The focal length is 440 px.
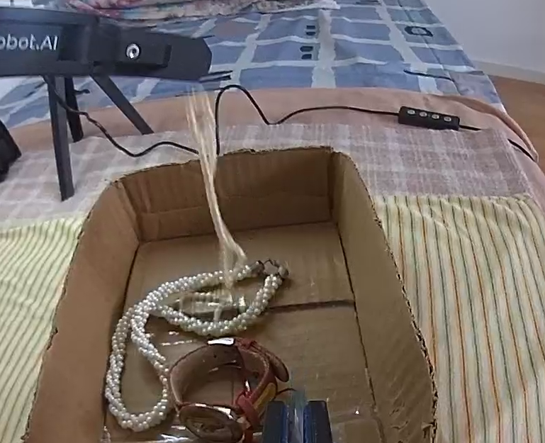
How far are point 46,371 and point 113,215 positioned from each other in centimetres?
13.3

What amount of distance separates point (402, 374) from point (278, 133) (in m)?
0.322

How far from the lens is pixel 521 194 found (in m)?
0.340

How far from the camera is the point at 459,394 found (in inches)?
8.37

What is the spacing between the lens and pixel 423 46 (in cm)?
77.3

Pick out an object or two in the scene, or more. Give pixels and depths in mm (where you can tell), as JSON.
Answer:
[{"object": "brown-strapped wristwatch", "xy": [227, 390]}, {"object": "blurred pearl strand", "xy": [219, 217]}, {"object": "open cardboard box", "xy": [404, 327], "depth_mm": 190}, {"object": "bed", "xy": [503, 327], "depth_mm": 242}, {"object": "coiled pearl necklace", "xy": [135, 355]}]

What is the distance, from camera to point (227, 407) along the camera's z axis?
18.7 centimetres

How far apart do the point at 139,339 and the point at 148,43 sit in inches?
6.51

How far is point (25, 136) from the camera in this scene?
1.878 ft

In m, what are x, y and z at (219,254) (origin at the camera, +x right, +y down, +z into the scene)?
(-0.038, 0.023, 0.310)

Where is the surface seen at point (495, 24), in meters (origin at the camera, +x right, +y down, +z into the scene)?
(0.802, -0.776, 1.364)

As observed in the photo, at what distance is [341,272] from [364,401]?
9.3 centimetres

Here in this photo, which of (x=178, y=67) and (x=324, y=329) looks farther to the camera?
(x=324, y=329)

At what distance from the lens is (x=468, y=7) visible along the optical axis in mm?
1350

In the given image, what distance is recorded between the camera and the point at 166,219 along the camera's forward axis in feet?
1.062

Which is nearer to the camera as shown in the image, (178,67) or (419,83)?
(178,67)

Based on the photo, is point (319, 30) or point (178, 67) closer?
point (178, 67)

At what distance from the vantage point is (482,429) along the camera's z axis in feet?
0.637
